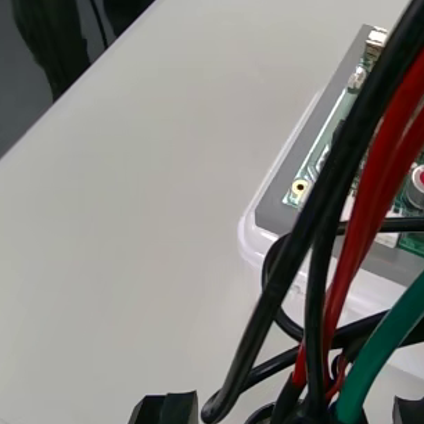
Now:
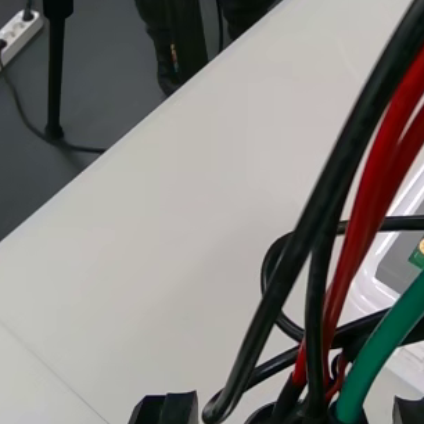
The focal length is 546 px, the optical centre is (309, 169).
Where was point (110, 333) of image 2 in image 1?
[17, 344]
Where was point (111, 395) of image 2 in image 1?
[26, 404]
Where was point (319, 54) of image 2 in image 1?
[198, 45]
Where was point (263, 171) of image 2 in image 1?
[156, 162]
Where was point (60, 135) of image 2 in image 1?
out of view
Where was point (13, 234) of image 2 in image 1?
out of view
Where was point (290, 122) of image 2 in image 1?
[177, 113]
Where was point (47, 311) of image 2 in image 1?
out of view
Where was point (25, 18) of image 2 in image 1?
out of view
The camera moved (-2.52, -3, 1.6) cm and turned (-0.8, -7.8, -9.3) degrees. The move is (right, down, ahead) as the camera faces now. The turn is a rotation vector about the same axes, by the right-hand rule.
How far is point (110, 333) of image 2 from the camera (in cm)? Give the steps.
Same point in image 1: (17, 344)
Lens distortion: too large to triangulate
Depth by eye: about 38.2 cm
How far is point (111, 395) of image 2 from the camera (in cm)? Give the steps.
Same point in image 1: (26, 404)
Lens distortion: too large to triangulate
Depth by eye: about 35.7 cm
